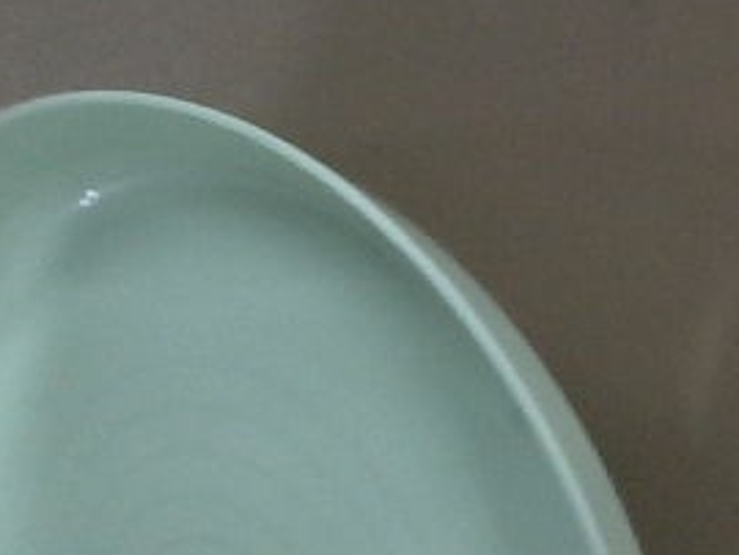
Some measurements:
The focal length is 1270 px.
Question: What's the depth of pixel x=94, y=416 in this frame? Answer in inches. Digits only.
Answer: 9.5

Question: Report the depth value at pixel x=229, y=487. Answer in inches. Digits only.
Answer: 9.0

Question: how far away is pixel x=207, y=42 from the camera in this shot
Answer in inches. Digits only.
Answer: 9.6

